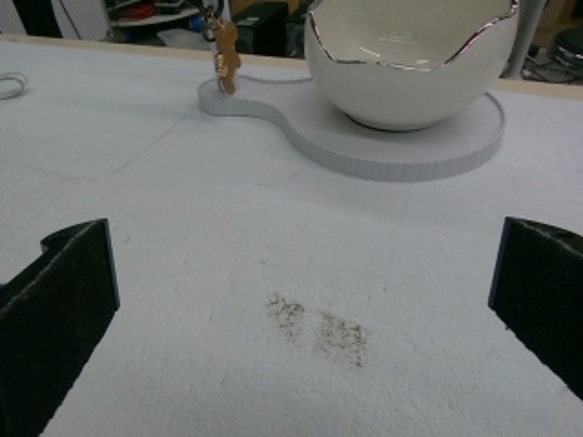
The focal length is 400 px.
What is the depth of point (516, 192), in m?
0.25
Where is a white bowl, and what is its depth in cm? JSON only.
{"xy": [452, 35], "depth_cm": 30.7}
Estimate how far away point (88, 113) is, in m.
0.38
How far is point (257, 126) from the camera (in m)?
0.33
